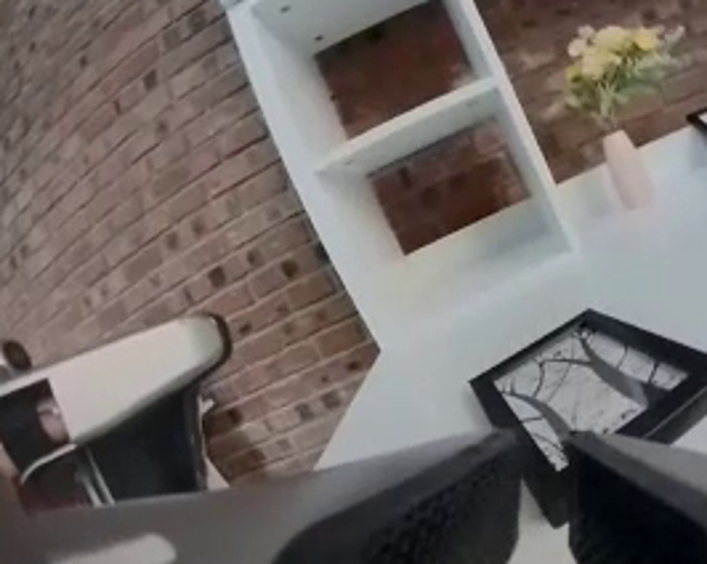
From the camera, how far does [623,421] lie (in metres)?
0.15

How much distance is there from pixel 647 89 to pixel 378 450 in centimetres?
58.0

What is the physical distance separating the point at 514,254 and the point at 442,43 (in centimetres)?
44.0

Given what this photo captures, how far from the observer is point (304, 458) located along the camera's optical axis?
101.4cm

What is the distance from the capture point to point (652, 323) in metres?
0.23

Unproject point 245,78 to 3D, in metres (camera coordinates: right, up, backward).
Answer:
(-0.247, 0.404, -0.832)

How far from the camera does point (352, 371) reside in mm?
914

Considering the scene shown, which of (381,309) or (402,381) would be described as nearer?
(402,381)

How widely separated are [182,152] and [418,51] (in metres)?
0.55

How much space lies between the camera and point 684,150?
51.3 centimetres

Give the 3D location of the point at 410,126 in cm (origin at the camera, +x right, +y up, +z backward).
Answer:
(5.9, 18.4, -46.4)

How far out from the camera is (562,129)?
66.3 centimetres

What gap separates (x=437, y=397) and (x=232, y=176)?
71.3 cm

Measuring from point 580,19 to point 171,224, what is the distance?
0.97m

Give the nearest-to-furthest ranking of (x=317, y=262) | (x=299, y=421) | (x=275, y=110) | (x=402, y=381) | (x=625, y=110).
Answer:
(x=402, y=381) < (x=275, y=110) < (x=625, y=110) < (x=317, y=262) < (x=299, y=421)

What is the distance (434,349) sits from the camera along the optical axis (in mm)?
432

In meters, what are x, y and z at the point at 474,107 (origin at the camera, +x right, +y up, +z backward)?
(0.149, 0.236, -0.498)

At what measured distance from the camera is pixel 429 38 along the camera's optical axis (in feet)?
2.29

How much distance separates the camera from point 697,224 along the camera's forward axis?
12.19 inches

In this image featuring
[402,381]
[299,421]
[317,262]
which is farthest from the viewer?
[299,421]

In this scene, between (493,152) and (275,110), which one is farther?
(493,152)

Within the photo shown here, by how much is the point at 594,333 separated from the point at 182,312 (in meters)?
0.94

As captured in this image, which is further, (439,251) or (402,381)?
(439,251)
